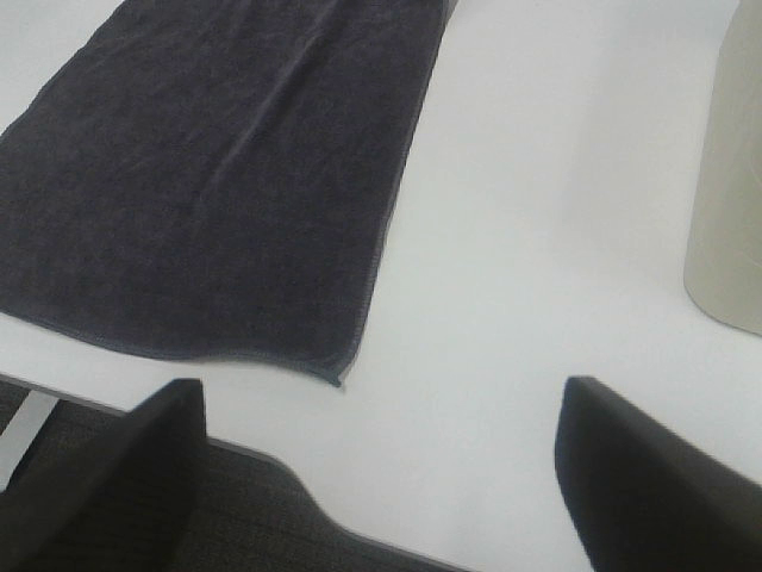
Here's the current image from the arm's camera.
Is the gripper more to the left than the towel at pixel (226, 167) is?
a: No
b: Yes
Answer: a: No
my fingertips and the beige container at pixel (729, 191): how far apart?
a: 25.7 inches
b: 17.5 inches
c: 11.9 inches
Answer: c: 11.9 inches
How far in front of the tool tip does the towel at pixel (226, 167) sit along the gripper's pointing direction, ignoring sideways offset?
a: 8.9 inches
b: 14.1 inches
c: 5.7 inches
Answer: b: 14.1 inches
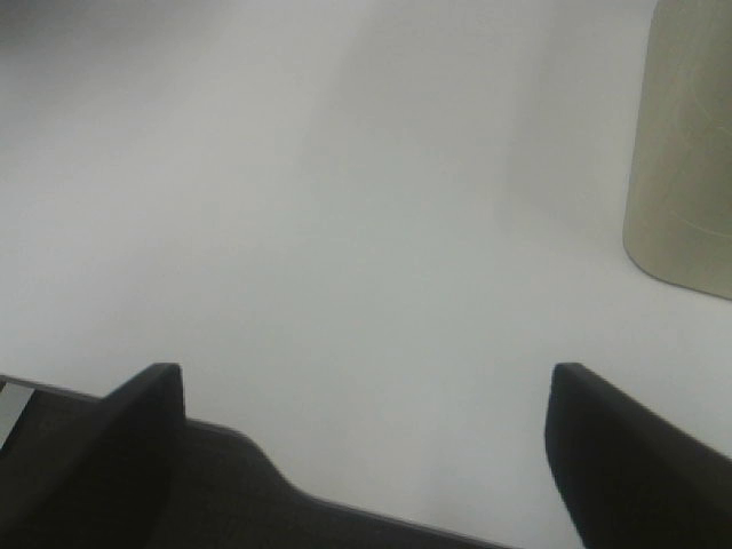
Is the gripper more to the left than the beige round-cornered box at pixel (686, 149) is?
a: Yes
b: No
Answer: a: Yes
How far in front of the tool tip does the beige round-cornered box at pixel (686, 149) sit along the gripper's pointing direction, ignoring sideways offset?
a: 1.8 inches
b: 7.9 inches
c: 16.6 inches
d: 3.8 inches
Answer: b: 7.9 inches
